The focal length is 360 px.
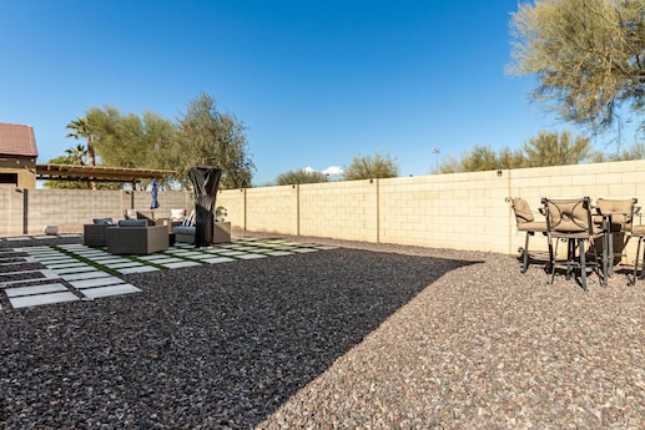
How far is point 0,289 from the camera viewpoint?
15.7ft

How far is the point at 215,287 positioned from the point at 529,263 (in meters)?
4.89

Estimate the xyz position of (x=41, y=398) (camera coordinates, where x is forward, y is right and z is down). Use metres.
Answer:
(2.07, -1.46, 0.96)

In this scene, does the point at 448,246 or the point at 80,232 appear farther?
the point at 80,232

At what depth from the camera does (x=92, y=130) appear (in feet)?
74.6

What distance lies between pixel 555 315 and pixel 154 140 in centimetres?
2336

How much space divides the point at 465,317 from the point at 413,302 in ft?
2.22

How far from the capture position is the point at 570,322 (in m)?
2.96

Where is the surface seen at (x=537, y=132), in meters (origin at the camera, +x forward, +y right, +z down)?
(14.30, 8.92, -3.41)

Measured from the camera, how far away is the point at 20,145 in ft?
54.8

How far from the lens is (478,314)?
128 inches

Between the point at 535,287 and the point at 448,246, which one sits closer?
the point at 535,287

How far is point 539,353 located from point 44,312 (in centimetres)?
433

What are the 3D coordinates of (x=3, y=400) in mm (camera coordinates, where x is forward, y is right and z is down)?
(2061, -1641, 957)

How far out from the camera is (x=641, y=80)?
282 inches

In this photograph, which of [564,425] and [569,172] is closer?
[564,425]

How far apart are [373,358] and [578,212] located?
3438mm

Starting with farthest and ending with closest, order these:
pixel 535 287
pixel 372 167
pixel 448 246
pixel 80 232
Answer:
pixel 372 167 > pixel 80 232 > pixel 448 246 > pixel 535 287

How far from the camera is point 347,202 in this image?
10583mm

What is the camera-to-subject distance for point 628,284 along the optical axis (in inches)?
165

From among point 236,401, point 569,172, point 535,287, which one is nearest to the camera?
point 236,401

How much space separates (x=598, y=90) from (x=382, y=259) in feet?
19.5

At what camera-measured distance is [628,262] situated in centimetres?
535
